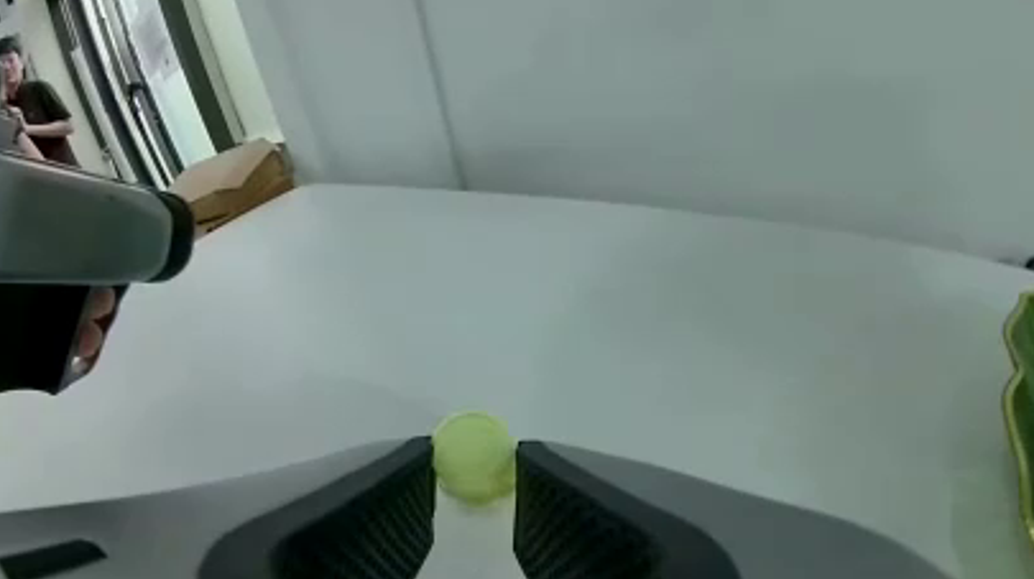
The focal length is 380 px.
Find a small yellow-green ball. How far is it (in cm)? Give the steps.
Location: (476, 457)
Edge pixels: (474, 411), (474, 506)
Size in pixels = 506 - 411 = 95 px
Actual size ≈ 2.2 cm
Depth = focal length × actual size / size in pixels = 380 × 2.2 / 95 = 8.8 cm
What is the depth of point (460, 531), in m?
0.14
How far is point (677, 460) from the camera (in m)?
0.14
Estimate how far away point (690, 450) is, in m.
0.15
